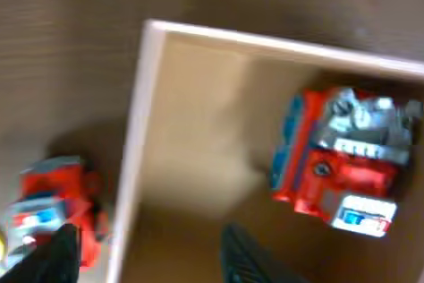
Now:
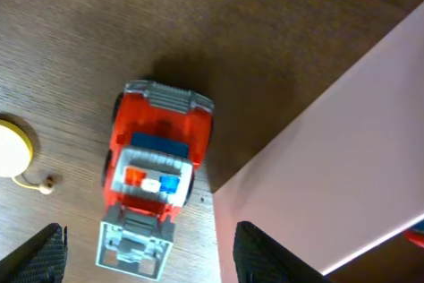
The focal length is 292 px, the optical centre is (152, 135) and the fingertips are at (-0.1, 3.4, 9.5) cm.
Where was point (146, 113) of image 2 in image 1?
[30, 180]
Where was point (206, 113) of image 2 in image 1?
[71, 165]
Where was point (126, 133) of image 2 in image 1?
[21, 198]
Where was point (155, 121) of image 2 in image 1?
[35, 183]
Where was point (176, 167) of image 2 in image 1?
[46, 204]
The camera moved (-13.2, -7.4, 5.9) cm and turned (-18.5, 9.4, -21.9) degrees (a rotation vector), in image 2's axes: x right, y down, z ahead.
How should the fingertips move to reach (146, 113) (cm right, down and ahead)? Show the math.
Same point in image 1: (30, 180)
Lens distortion: small
Without the rotation = (30, 180) rotated by (18.5, -9.4, 21.9) degrees = (-25, 22)
Shift in x = -25 - 146 = -171 px
Pixels from centre = -25 - 152 = -177 px
Depth = (focal length * move right - pixels from centre * move ahead) / shift = (292 * (-13.2) - (-177) * 5.9) / (-171) = (-3854.4 - (-1044.3)) / (-171) = -2810.1 / (-171) = 16.4 cm
Right of the camera = (x - centre x) * depth / focal length = (146 - 152) * 16.4 / 292 = -0.3 cm
Down from the camera = (y - centre y) * depth / focal length = (113 - 135) * 16.4 / 292 = -1.2 cm
Offset = (right, down, depth) - fingertips = (-0.3, -1.2, 16.4) - (-0.1, 3.4, 9.5) = (-0.2, -4.6, 6.9) cm
Is that point where the fingertips would close? no
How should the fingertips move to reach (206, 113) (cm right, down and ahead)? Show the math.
Same point in image 1: (71, 165)
Lens distortion: small
Without the rotation = (71, 165) rotated by (18.5, -9.4, 21.9) degrees = (26, 24)
Shift in x = 26 - 206 = -180 px
Pixels from centre = 26 - 152 = -126 px
Depth = (focal length * move right - pixels from centre * move ahead) / shift = (292 * (-13.2) - (-126) * 5.9) / (-180) = (-3854.4 - (-743.4)) / (-180) = -3111 / (-180) = 17.3 cm
Right of the camera = (x - centre x) * depth / focal length = (206 - 152) * 17.3 / 292 = 3.2 cm
Down from the camera = (y - centre y) * depth / focal length = (113 - 135) * 17.3 / 292 = -1.3 cm
Offset = (right, down, depth) - fingertips = (3.2, -1.3, 17.3) - (-0.1, 3.4, 9.5) = (3.3, -4.7, 7.8) cm
Is that point where the fingertips would close? no
